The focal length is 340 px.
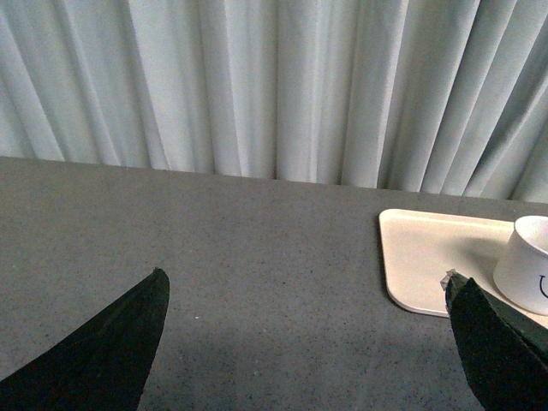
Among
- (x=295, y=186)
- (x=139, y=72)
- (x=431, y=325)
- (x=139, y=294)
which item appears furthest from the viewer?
(x=295, y=186)

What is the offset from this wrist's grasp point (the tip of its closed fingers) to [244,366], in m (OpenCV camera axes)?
(-0.039, 0.136, 0.243)

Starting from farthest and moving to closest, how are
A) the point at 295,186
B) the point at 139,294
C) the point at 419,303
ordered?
the point at 295,186 > the point at 419,303 > the point at 139,294

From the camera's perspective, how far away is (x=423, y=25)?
21.38 inches

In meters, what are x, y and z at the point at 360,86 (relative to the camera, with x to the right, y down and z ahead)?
(0.152, -0.216, 0.595)

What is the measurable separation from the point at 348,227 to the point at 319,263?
114 millimetres

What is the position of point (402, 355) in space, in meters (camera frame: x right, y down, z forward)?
(0.136, 0.153, 0.357)

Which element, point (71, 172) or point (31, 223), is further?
point (71, 172)

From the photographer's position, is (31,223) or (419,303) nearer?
(419,303)

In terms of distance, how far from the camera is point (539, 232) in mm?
422

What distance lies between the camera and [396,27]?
1.709ft

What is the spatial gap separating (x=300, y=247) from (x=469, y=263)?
9.67 inches

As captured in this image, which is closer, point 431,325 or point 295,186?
point 431,325

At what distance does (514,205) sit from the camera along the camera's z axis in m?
0.64

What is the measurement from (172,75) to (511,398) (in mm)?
682

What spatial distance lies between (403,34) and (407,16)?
2.6cm

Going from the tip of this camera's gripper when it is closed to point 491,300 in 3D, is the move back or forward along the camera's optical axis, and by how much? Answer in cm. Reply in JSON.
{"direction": "back", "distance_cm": 1.8}

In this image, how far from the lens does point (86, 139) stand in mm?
754

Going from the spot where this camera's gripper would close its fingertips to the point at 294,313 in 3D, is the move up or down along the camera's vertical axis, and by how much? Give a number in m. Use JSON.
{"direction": "down", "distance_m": 0.101}

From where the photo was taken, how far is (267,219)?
0.59m

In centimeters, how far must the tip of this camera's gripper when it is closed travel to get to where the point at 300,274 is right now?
37.3

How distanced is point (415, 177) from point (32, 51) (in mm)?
780

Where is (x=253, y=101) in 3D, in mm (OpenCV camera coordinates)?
(-40, -210, 658)

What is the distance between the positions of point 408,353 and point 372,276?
123 mm

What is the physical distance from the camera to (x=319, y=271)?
0.47 m

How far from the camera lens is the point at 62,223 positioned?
1.876ft

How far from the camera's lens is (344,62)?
0.60 meters
